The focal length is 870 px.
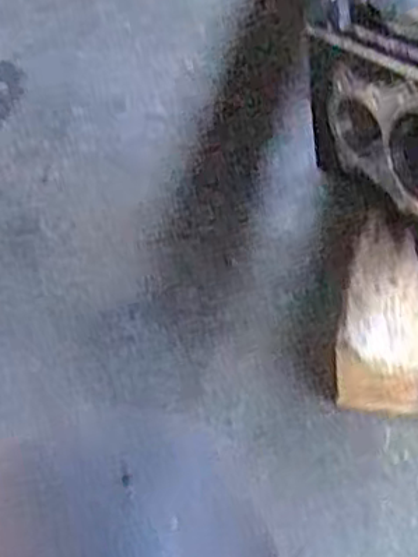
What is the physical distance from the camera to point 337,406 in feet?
2.73

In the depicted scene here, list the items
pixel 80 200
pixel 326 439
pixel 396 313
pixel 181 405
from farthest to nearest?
pixel 80 200 → pixel 181 405 → pixel 326 439 → pixel 396 313

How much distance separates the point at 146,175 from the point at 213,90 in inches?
6.03

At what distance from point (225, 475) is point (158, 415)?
0.366 ft

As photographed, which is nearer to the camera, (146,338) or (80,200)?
(146,338)

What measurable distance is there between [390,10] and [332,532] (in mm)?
459

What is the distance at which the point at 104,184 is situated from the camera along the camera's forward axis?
3.841 ft

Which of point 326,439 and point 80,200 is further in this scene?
point 80,200

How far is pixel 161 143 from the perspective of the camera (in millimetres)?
1213

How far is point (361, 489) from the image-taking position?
79.8cm

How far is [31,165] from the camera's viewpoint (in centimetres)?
115.4

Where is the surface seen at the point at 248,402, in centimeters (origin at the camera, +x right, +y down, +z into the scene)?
(4.1, 12.9, 89.7)

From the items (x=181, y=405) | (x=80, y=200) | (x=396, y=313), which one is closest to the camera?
(x=396, y=313)

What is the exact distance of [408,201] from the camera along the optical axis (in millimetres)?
717

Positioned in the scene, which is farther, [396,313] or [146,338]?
[146,338]

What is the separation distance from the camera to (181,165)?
117.4 cm

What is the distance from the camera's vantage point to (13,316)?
3.347 feet

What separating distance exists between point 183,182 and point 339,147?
424 mm

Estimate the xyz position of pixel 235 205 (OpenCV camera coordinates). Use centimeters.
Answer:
(3.4, -8.6, 107.5)

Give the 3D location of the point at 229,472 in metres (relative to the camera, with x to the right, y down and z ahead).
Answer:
(0.021, 0.195, 0.860)

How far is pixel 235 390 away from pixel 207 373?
0.04m

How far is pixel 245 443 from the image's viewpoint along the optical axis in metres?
0.87

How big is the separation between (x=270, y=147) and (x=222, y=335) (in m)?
0.25
